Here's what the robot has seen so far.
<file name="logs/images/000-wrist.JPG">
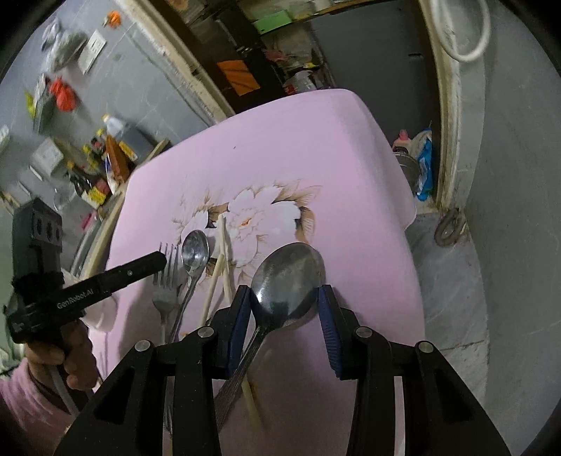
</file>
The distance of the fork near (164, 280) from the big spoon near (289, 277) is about 13.8 centimetres.
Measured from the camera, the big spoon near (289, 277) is 12.3 centimetres away.
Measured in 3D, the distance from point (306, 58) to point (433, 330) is 191.8 centimetres.
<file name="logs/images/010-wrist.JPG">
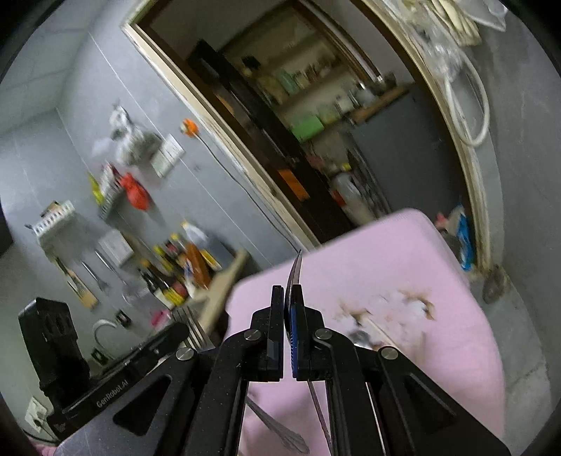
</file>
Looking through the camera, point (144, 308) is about 87.6 centimetres away.
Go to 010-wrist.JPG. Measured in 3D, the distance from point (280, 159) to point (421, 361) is 147.1 centimetres.
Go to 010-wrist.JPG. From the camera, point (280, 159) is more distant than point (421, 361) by 128.1 centimetres.
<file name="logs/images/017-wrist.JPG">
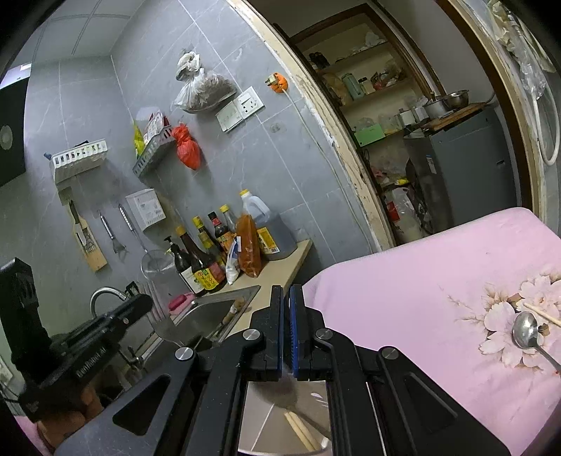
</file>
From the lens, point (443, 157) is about 71.7 centimetres away.
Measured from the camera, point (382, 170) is 169.9 centimetres away.
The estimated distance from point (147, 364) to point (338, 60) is 228.9 centimetres.
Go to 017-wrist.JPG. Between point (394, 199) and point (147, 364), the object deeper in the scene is point (394, 199).
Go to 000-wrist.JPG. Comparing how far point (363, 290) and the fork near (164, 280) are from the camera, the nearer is point (363, 290).
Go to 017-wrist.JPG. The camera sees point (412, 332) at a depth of 22.9 centimetres.
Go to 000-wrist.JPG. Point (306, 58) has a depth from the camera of 126.2 centimetres.
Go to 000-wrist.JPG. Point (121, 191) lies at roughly 59.9 centimetres from the camera.
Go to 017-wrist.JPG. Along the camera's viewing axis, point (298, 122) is 58.6 centimetres out.
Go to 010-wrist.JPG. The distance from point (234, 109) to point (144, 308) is 139.6 centimetres.
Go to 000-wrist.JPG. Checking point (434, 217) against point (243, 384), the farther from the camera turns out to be point (434, 217).
